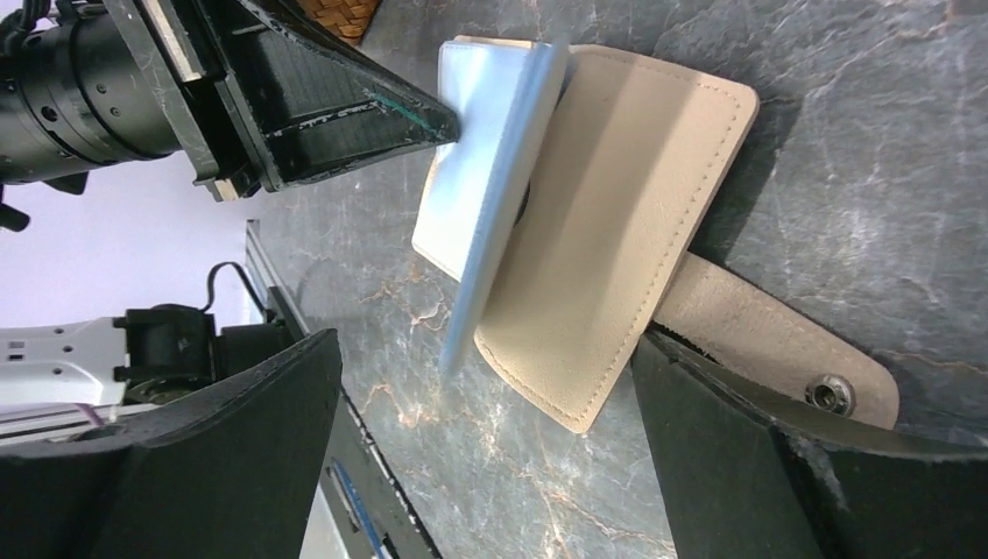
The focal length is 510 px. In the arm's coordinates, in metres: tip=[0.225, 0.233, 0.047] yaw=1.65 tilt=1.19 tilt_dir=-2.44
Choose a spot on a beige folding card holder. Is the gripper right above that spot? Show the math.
Beige folding card holder: at (598, 273)
Spot straight below the gripper: (543, 331)
Offset right in the image ≈ 0.021 m
Offset up in the image ≈ 0.018 m
Image right, in the arm's axes = (cos(yaw), sin(yaw)) = (cos(1.65), sin(1.65)) = (-0.079, 0.997)
Image up, in the arm's axes = (-sin(yaw), cos(yaw)) = (-0.997, -0.079)
Move = offset right · image right + offset up · image up = 0.021 · (-0.079, 0.997) + 0.018 · (-0.997, -0.079) = (-0.020, 0.020) m
Target = tip + move = (0.225, 0.233) + (-0.020, 0.020) = (0.205, 0.253) m
Length of the move = √((-0.020)² + 0.020²) = 0.028 m
Lined up (within 0.02 m)? 0.028 ≥ 0.02, so no
